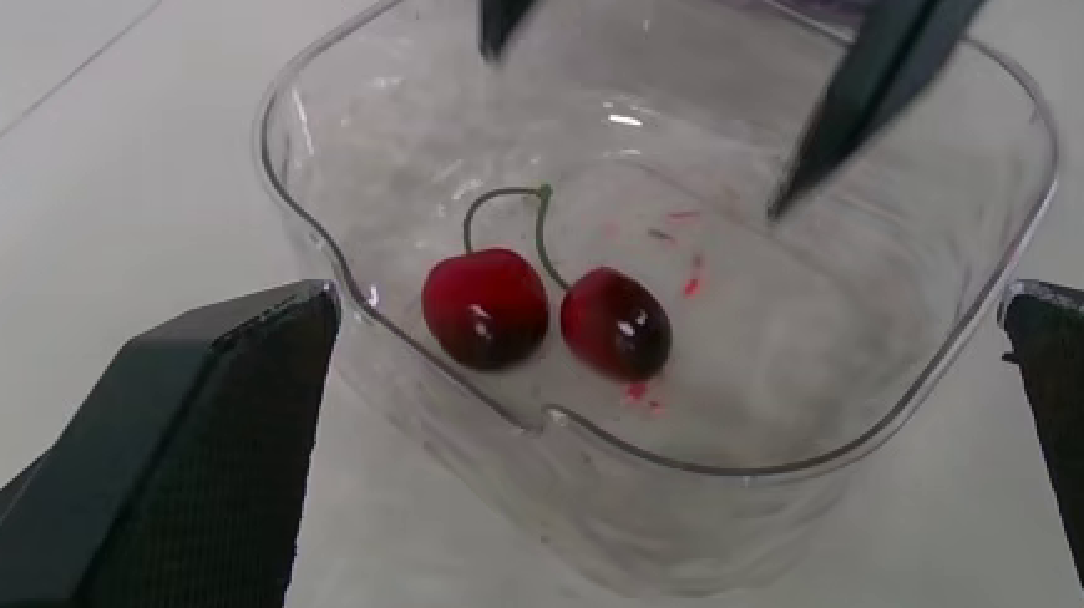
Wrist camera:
Query: how wide would u say the red cherry at x=616, y=327 is
(Unit: cm) Number only.
Result: 3.0
Query: How far is the red cherry at x=616, y=327 away from the bowl at x=656, y=88? (Unit: cm) Number only.
Result: 10.4
Query: What distance is the red cherry at x=616, y=327 from the camera at? (Unit: cm) Number only.
Result: 24.7
